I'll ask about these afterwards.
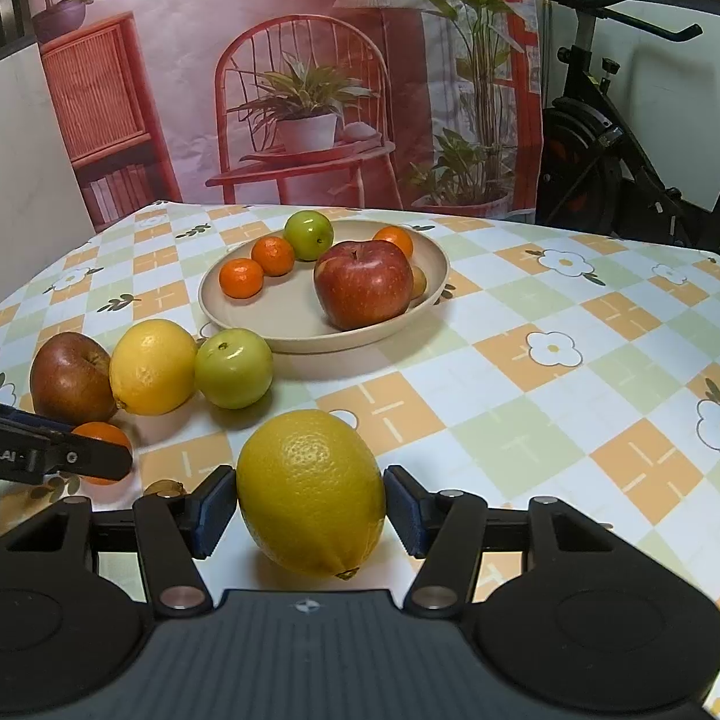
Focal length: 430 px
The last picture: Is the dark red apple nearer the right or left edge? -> Left
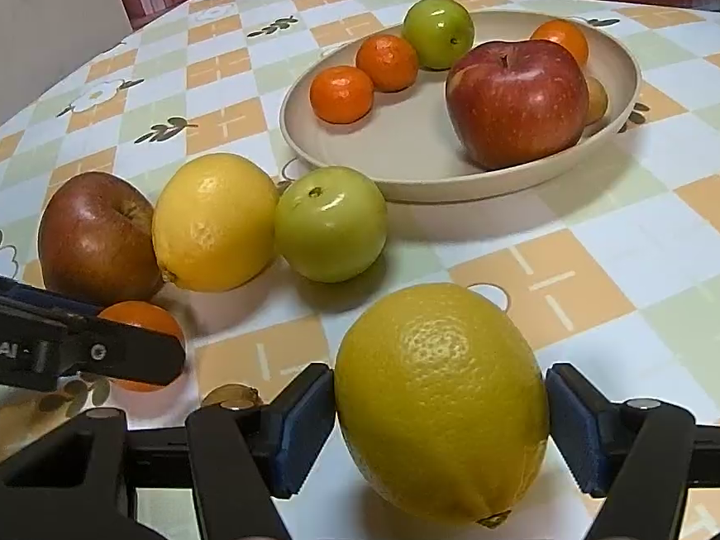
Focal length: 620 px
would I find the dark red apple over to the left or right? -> Left
